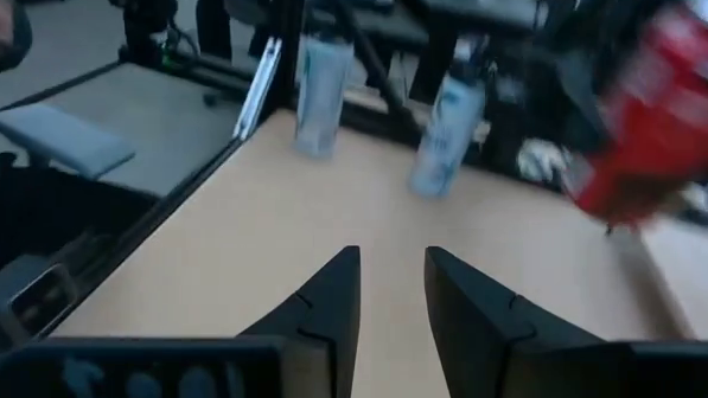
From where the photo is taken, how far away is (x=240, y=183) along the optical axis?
18.11 inches

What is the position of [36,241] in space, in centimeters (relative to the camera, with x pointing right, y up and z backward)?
(-42.1, -5.6, -50.6)

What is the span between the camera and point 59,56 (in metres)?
2.391

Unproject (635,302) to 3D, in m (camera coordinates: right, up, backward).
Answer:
(0.323, -0.119, -0.434)

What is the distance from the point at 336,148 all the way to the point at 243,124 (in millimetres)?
135

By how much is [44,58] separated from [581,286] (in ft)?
9.875

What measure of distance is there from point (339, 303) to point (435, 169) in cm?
42.9

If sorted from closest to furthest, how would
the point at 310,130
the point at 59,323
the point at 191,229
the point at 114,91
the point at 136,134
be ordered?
the point at 59,323 < the point at 191,229 < the point at 310,130 < the point at 136,134 < the point at 114,91

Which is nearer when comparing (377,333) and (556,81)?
(556,81)

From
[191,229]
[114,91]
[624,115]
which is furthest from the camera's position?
[114,91]

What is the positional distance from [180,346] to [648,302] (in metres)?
0.552

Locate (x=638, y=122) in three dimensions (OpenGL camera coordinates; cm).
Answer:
(14.8, 4.0, -19.6)

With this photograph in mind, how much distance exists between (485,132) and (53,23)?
11.329ft

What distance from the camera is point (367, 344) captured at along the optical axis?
32.5 centimetres

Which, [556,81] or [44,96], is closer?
[556,81]

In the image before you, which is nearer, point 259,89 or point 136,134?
point 259,89

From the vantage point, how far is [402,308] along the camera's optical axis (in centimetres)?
36.2

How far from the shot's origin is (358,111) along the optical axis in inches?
24.84

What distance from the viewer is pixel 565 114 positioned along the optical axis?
247 mm

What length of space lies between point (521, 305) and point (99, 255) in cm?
36.4

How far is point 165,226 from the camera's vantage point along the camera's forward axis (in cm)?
38.3

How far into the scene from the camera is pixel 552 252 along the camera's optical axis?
1.560ft

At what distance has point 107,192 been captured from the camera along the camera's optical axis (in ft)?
2.007
